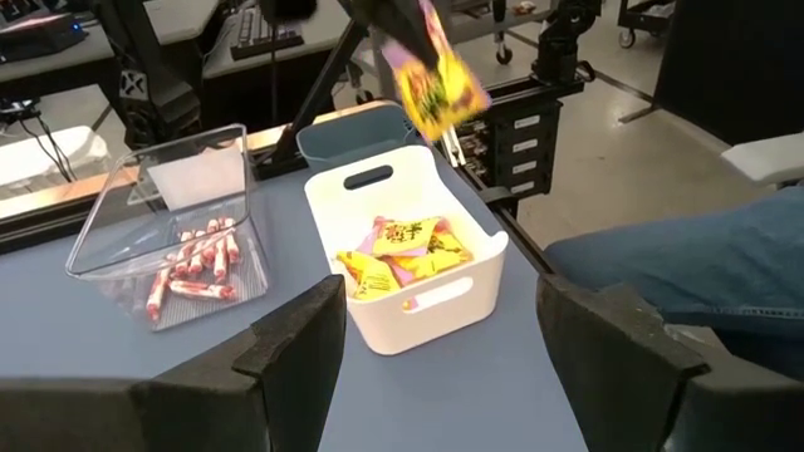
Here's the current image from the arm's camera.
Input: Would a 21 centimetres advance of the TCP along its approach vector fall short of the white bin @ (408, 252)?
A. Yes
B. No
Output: A. Yes
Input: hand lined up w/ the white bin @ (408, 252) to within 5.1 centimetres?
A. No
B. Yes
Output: A. No
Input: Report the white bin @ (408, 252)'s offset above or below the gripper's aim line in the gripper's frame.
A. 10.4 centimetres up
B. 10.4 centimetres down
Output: B. 10.4 centimetres down
